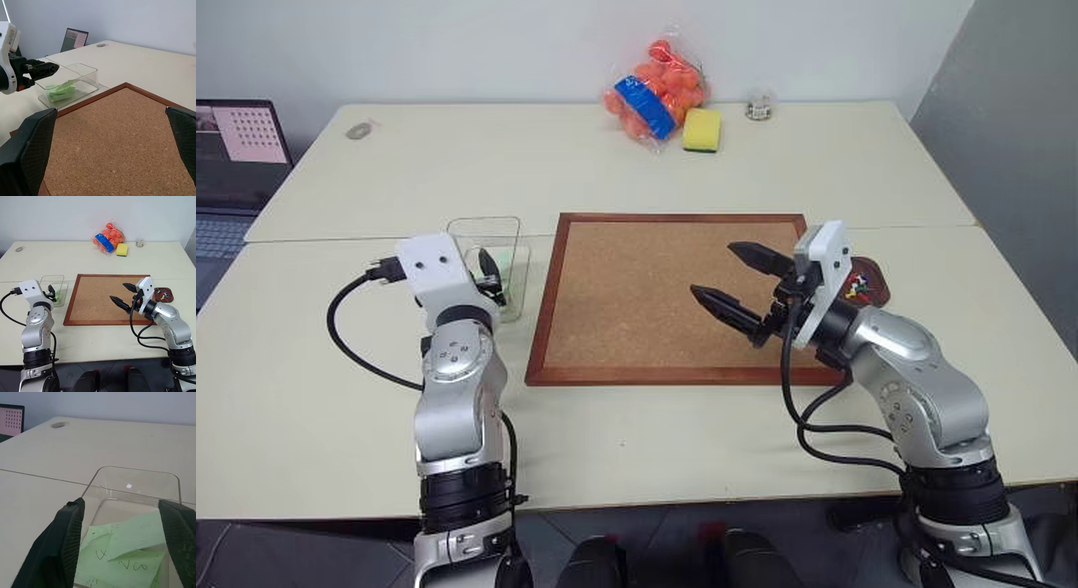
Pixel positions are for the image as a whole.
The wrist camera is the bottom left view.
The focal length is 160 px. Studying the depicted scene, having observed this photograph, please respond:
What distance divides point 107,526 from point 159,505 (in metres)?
0.106

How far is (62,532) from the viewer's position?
2.59 inches

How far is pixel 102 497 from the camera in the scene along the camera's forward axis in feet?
0.825

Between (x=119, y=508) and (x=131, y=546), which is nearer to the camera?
(x=131, y=546)

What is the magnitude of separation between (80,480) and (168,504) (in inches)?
9.24

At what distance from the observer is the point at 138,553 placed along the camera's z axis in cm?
16.1

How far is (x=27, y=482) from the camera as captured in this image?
320 mm

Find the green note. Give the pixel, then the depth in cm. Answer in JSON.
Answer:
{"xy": [125, 551], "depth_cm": 16.4}

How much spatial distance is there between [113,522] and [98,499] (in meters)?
0.049

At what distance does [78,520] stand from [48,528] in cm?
1.8

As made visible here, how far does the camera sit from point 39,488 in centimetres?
30.0

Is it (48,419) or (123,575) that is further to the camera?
(48,419)

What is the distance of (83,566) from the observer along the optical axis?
0.157 metres

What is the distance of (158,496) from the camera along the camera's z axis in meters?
0.248

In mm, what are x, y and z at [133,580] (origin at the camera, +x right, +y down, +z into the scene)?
(32, 80, 138)

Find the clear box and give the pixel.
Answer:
(137,471)

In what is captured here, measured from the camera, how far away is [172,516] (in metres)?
0.079

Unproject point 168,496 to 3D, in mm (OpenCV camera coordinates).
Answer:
(111, 12, 245)

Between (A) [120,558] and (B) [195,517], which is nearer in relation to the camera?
(B) [195,517]
